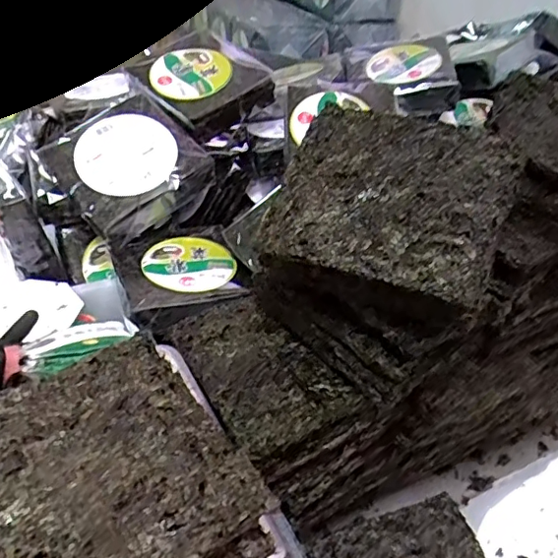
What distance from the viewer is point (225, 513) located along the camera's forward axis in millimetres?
320

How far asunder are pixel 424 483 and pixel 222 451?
1.717 ft

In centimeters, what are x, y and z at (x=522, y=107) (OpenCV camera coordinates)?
(29.2, -20.5, 67.0)

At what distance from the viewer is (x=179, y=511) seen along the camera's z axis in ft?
1.052

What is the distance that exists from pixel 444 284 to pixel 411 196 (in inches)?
3.74

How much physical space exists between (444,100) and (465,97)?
233mm

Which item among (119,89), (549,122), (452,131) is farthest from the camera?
(119,89)

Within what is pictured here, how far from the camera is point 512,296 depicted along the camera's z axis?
56.3cm

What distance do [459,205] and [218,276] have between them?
43.3 cm

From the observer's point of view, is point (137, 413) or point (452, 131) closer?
point (137, 413)

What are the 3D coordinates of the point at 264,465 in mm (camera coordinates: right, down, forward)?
(-13, 167, 500)

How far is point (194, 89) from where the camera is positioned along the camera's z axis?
95.2cm

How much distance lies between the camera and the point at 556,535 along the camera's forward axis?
72.5 centimetres

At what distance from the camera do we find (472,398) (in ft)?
1.923

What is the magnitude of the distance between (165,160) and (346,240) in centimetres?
48.6

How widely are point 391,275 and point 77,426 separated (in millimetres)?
265

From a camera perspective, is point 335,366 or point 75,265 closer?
point 335,366

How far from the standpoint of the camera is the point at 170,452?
0.354m

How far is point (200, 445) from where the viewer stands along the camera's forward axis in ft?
1.174

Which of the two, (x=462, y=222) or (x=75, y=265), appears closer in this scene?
(x=462, y=222)

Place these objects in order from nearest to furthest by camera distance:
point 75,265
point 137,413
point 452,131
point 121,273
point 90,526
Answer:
point 90,526
point 137,413
point 452,131
point 121,273
point 75,265

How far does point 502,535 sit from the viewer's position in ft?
2.339

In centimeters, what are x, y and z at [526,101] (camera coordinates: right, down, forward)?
(30.1, -21.6, 68.0)
